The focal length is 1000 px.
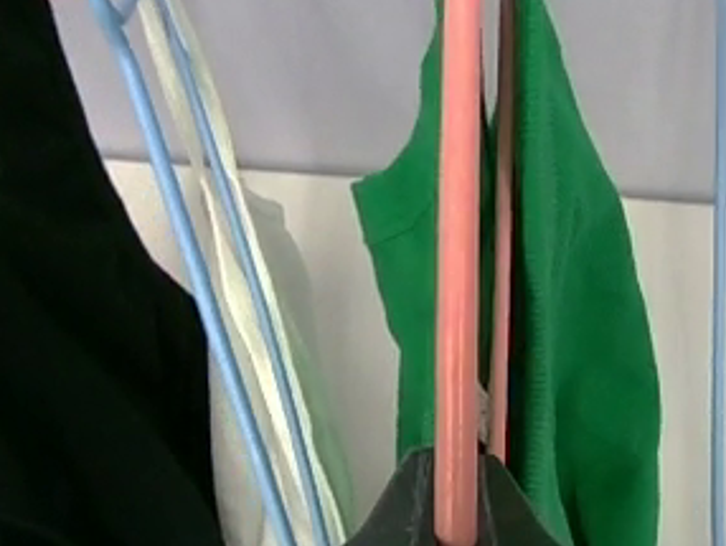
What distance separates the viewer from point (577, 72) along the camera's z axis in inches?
22.57

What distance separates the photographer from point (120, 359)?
0.46 meters

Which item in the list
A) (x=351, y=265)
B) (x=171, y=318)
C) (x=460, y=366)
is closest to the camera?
(x=460, y=366)

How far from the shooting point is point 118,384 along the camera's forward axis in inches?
17.74

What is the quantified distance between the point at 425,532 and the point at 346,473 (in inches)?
19.52

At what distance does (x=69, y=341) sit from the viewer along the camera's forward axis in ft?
1.38

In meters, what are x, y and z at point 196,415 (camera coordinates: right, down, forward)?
(-0.082, 0.072, 0.506)

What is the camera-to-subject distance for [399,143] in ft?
2.19

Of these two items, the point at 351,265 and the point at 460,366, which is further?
the point at 351,265

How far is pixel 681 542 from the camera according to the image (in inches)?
21.70

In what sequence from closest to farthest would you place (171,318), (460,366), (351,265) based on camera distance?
(460,366) < (171,318) < (351,265)

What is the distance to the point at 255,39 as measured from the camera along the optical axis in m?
0.61

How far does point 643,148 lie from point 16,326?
1.304 ft

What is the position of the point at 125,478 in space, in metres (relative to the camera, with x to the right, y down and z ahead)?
(-0.106, 0.093, 0.454)

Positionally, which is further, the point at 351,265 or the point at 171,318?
the point at 351,265

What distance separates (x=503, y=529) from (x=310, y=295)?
56.9 cm

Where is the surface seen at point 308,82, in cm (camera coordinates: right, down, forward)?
(-3.2, -11.7, 63.4)

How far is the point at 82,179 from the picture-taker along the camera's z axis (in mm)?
435

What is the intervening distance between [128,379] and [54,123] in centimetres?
11.8

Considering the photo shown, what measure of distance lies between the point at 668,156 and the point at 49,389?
0.40 m

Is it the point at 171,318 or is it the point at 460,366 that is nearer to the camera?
the point at 460,366

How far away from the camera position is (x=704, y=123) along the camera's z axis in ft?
1.93

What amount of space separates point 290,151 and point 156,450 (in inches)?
11.71
